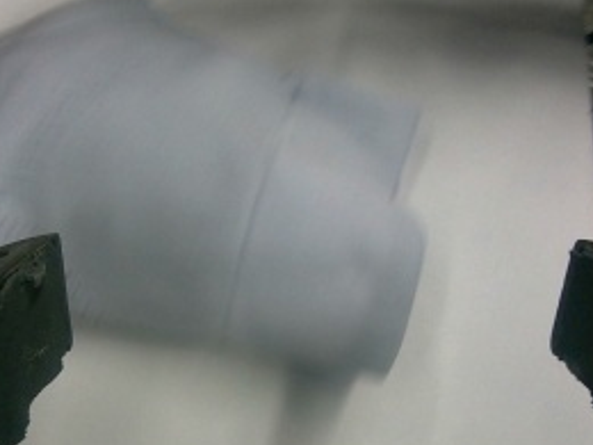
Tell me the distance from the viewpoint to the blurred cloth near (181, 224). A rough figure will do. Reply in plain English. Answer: Somewhere near 19 centimeters.
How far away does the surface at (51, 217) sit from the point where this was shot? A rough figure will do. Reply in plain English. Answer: I'd estimate 18 centimeters.
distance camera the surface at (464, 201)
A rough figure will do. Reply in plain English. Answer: 24 centimeters from the camera.
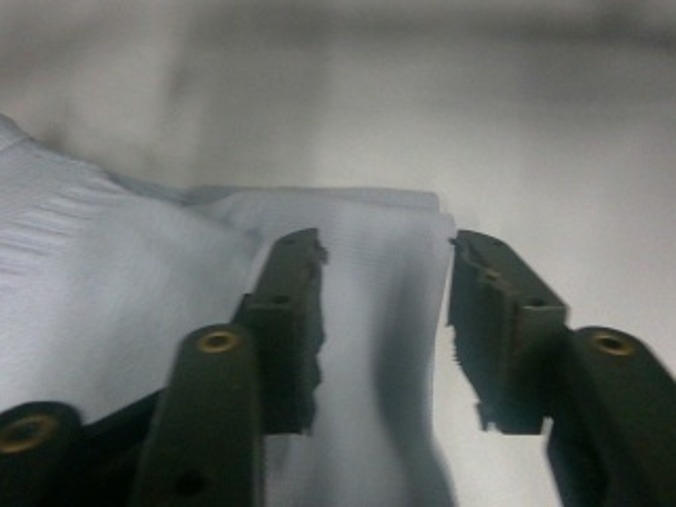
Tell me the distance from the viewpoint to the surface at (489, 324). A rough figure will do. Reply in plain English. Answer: Somewhere near 8 centimeters.
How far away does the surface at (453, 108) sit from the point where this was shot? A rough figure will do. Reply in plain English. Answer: I'd estimate 17 centimeters.
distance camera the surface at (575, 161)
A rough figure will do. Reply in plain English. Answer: 17 centimeters from the camera.
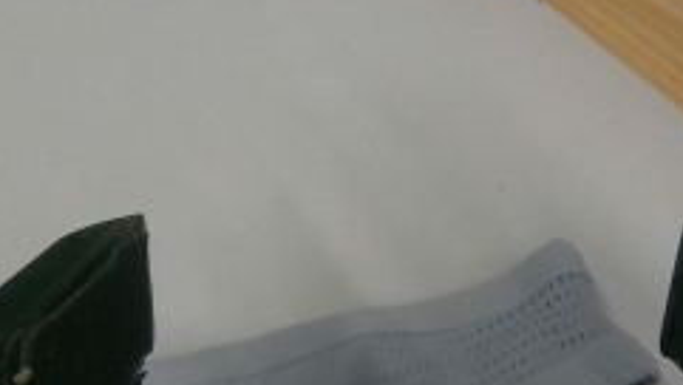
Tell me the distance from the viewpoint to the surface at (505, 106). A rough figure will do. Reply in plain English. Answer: Somewhere near 25 centimeters.
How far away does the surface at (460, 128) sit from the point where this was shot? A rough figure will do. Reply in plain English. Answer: I'd estimate 24 centimeters.
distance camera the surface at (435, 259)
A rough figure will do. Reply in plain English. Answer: 21 centimeters from the camera.
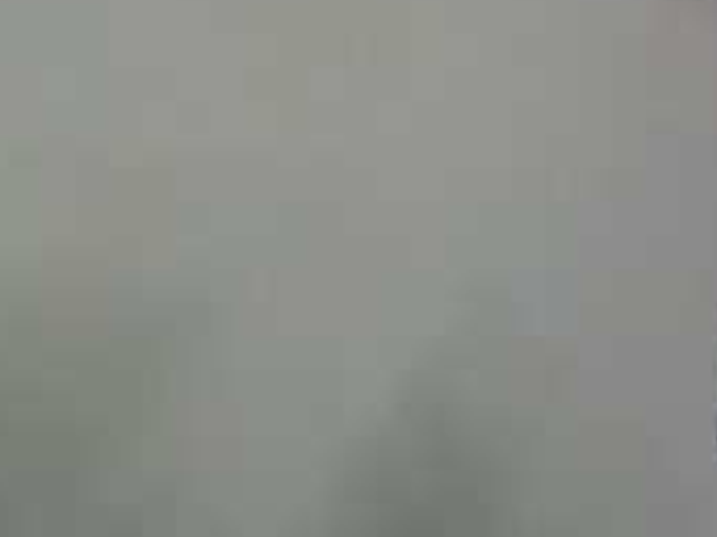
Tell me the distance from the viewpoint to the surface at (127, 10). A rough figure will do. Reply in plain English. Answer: Somewhere near 20 centimeters.
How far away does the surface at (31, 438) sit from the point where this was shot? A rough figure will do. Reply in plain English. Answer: I'd estimate 14 centimeters.
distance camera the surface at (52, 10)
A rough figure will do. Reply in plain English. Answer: 20 centimeters from the camera.
